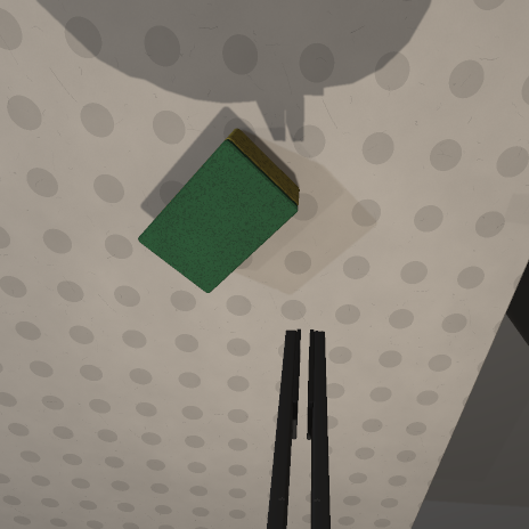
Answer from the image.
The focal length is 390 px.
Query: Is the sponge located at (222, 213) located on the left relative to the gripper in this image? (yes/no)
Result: Yes.
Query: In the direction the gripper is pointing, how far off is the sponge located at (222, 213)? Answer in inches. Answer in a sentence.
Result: Measured along the approach axis, the fingertips are short of the sponge located at (222, 213) by 4.4 in.
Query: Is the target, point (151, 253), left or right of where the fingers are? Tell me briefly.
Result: Point (151, 253) is positioned to the gripper's left.
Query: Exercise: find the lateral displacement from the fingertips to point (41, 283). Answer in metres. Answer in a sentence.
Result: To be in line with point (41, 283), the fingertips should slide 0.205 m to the left.
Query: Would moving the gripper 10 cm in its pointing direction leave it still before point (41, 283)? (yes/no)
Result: Yes.
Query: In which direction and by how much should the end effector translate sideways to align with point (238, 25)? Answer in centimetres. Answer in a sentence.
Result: The lateral move that lines the hand up with point (238, 25) is 3.9 cm to the left.
